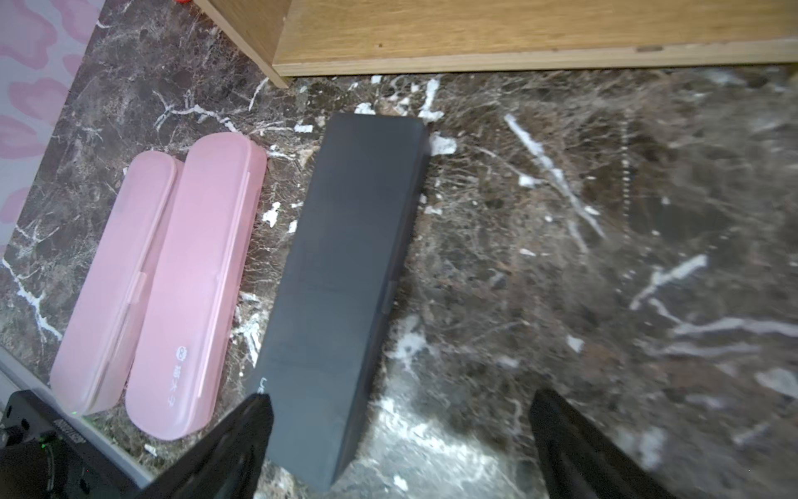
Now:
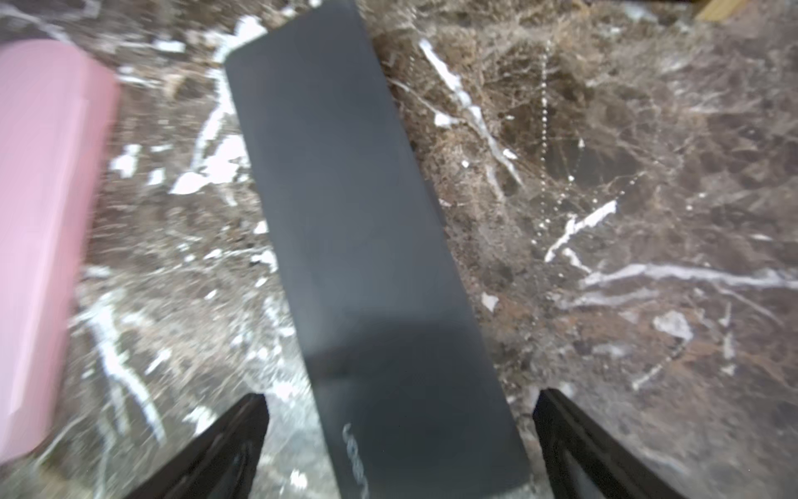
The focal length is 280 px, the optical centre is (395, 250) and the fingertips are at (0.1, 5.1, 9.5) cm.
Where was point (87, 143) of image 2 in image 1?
[248, 202]
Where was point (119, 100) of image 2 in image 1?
[267, 169]
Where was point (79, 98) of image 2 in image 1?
[245, 172]
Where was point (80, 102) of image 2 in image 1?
[245, 175]
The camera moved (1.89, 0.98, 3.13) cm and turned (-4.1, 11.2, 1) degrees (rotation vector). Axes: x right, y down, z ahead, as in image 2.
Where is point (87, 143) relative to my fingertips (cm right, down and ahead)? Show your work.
Same point in image 1: (248, 202)
Lens distortion: small
Corrected for the turn = (248, 202) rotated by (4.1, -11.2, -1) degrees = (165, 176)
Shift in x = 165 − 87 = 78 px
Pixels from centre = 165 − 395 = -230 px
Depth = (focal length × move right − pixels from centre × move ahead) / shift = (280 × 1.89 − (-230) × 3.13) / 78 = (529.2 − (-719.9)) / 78 = 1249.1 / 78 = 16.0 cm
Right of the camera ≈ -17.6 cm
Down from the camera ≈ -5.7 cm
From the fingertips = (right, down, depth) − fingertips = (-17.6, -5.7, 16.0) − (0.1, 5.1, 9.5) = (-17.7, -10.8, 6.5) cm
Between the fingers? no
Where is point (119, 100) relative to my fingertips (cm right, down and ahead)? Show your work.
Same point in image 1: (267, 169)
Lens distortion: small
Corrected for the turn = (267, 169) rotated by (4.1, -11.2, -1) degrees = (187, 138)
Shift in x = 187 − 119 = 68 px
Pixels from centre = 187 − 395 = -208 px
Depth = (focal length × move right − pixels from centre × move ahead) / shift = (280 × 1.89 − (-208) × 3.13) / 68 = (529.2 − (-651.04)) / 68 = 1180.24 / 68 = 17.4 cm
Right of the camera ≈ -17.2 cm
Down from the camera ≈ -8.7 cm
From the fingertips = (right, down, depth) − fingertips = (-17.2, -8.7, 17.4) − (0.1, 5.1, 9.5) = (-17.3, -13.8, 7.9) cm
Between the fingers? no
